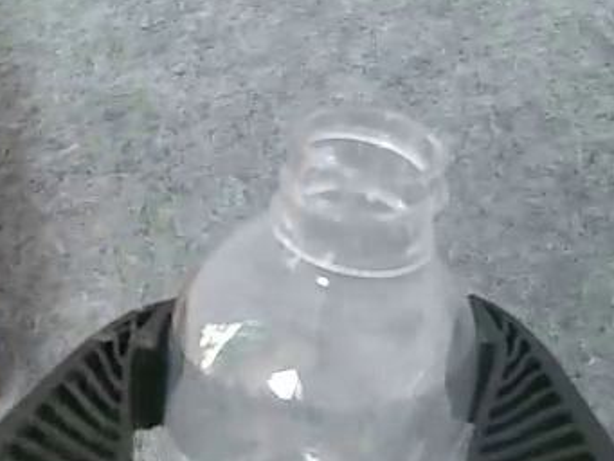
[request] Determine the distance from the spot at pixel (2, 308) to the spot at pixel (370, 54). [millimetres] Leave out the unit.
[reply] 175
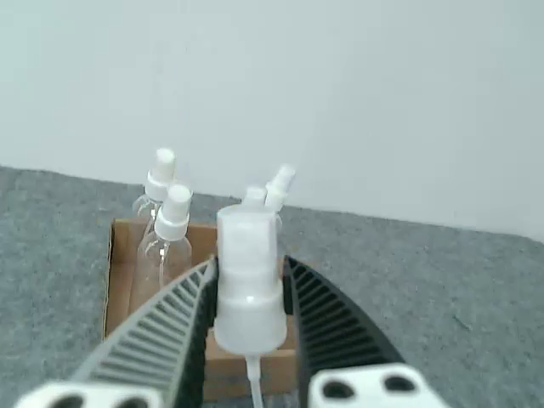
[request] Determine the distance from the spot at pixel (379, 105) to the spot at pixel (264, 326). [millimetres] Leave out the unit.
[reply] 474
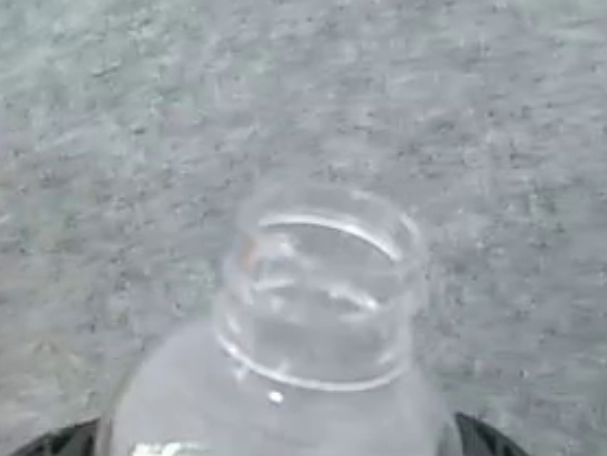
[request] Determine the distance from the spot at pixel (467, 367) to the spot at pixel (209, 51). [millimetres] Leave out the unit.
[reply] 153
